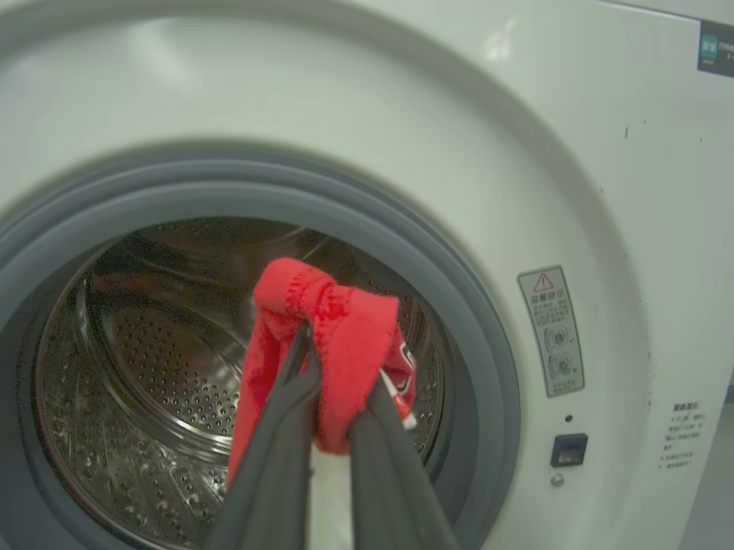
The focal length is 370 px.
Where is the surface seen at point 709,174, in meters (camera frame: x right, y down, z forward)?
(0.168, -0.049, 0.195)

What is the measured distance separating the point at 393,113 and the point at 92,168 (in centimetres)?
13.9

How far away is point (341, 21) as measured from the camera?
16.0cm

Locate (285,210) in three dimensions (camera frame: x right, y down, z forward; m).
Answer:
(-0.038, -0.030, 0.174)

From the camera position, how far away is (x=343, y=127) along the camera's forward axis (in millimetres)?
175

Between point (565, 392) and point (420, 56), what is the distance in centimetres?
19.6

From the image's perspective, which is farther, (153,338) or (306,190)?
(153,338)

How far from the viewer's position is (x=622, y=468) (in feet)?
0.764

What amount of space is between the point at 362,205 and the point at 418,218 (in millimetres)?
29

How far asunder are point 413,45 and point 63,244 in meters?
0.180

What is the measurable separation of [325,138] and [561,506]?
0.263 metres

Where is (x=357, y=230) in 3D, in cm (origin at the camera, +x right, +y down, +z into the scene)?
(-0.4, -2.1, 18.1)

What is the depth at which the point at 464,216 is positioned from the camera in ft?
0.634

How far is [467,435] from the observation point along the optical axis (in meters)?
0.230

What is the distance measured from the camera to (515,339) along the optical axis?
0.212 m

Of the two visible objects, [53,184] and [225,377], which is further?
[225,377]

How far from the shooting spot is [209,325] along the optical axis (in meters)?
0.534

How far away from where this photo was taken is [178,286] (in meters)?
0.517

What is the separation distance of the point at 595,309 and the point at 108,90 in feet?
0.870

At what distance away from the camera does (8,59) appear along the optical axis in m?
0.140

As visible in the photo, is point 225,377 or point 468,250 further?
point 225,377
